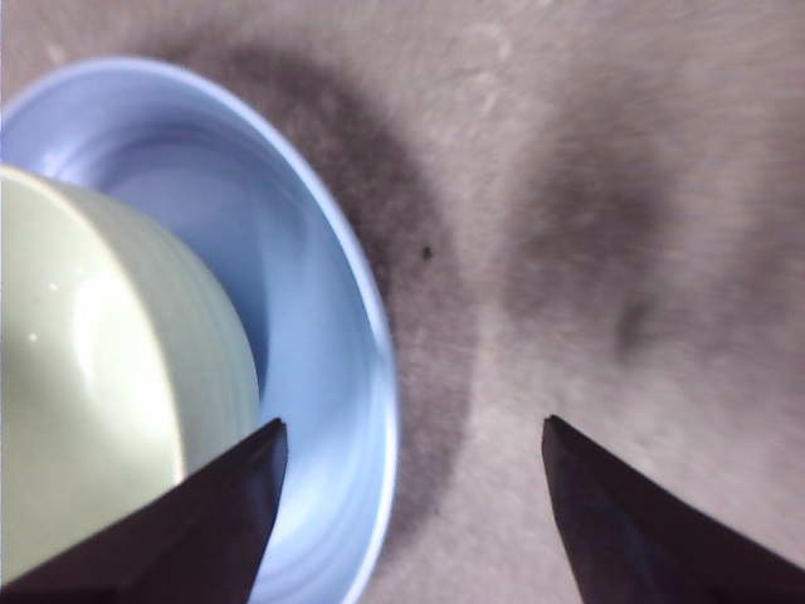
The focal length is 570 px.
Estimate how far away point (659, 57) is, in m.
0.132
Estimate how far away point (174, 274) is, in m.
0.133
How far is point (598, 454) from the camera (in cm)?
10.1
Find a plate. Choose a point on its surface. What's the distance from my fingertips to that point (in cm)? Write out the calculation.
Where the fingertips would meet: at (417, 436), depth ≈ 12.3 cm
Plate: at (315, 288), depth ≈ 17.3 cm
Ahead = object depth - fingertip depth = 17.3 - 12.3 = 5.0 cm
Right of the fingertips ≈ -3.1 cm
Down from the fingertips ≈ -3.3 cm
Distance = √(ahead² + right² + down²) = √(5.0² + (-3.1)² + (-3.3)²) = 6.7 cm
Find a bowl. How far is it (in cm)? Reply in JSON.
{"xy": [101, 378], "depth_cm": 21.2}
